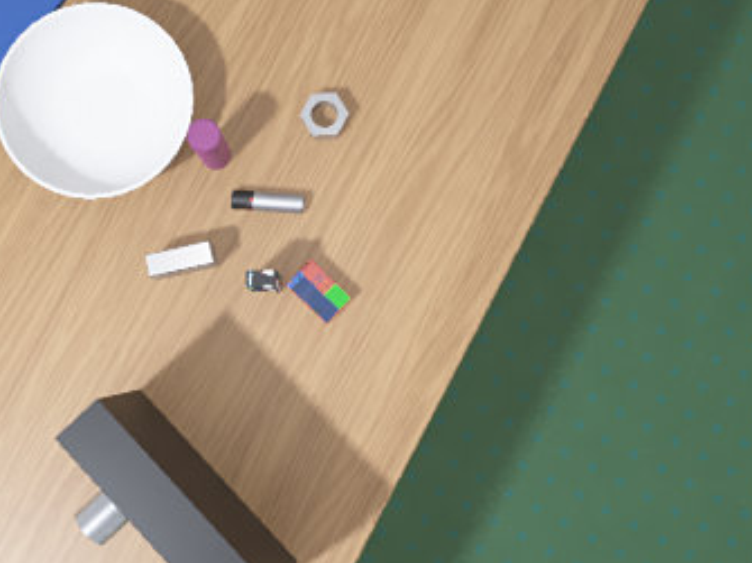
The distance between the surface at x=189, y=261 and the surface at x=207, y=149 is 10.2 cm.
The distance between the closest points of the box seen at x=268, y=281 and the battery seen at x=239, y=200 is 5.8 cm.
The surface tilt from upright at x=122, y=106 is 90 degrees.
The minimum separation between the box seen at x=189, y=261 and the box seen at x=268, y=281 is 3.2 cm.
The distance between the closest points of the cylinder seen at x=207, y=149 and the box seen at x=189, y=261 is 7.1 cm.
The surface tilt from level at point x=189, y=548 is 0 degrees.
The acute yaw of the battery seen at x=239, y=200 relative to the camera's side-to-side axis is 4 degrees.
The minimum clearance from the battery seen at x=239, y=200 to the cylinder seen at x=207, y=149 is 2.4 cm.
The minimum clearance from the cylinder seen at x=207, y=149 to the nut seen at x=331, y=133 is 7.1 cm.
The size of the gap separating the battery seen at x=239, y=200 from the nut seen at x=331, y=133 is 5.3 cm.
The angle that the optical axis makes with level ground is 85 degrees.
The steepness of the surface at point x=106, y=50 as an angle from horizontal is 34 degrees.
